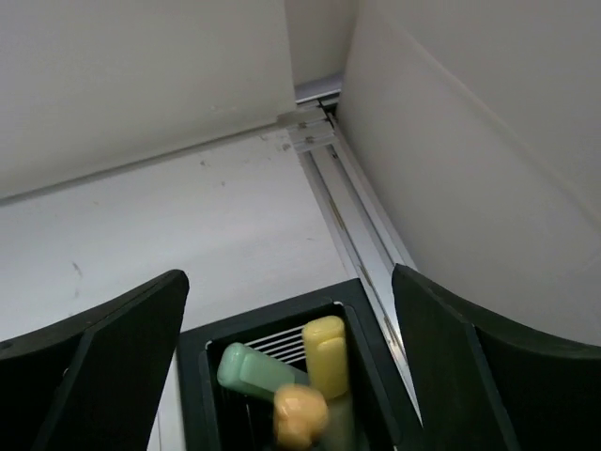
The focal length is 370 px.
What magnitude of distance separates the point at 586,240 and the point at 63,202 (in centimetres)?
49.7

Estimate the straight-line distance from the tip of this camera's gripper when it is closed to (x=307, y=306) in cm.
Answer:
5.7

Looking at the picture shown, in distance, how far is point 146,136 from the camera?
1.469 ft

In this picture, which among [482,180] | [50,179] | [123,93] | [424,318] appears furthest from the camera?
[50,179]

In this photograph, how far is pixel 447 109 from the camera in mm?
299

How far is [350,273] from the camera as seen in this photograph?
37.0 centimetres

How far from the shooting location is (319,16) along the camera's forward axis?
0.417m

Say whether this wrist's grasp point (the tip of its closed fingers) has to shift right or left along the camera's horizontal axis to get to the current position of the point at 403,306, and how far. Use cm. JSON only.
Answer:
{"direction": "right", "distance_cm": 4.3}

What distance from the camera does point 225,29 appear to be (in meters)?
0.375

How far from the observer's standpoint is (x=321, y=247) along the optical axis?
370 mm

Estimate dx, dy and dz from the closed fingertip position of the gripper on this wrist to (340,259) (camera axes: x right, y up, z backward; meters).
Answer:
(0.042, -0.012, -0.212)

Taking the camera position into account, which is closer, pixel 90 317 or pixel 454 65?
pixel 90 317

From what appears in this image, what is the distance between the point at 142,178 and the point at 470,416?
439 millimetres

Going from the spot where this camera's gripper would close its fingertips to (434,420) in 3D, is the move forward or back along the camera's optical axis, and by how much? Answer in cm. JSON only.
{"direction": "back", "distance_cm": 4.3}

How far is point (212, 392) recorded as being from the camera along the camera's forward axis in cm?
18.2

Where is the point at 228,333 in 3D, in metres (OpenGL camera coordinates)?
(-0.039, -0.056, -0.197)

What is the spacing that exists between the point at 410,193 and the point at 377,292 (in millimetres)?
106

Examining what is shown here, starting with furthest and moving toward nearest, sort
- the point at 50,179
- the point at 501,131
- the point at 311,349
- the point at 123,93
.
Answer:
the point at 50,179
the point at 123,93
the point at 501,131
the point at 311,349

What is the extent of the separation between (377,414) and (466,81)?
0.235m

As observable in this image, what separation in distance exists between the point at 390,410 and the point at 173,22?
1.231ft

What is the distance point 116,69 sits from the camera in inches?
14.68

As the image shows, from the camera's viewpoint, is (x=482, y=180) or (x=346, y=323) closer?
(x=346, y=323)

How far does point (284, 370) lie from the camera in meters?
0.209

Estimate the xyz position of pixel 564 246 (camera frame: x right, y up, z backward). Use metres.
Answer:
(0.158, -0.011, -0.221)

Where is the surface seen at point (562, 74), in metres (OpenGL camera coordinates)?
(0.138, 0.081, -0.194)

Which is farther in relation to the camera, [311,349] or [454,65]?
[454,65]

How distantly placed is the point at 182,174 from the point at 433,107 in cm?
28.6
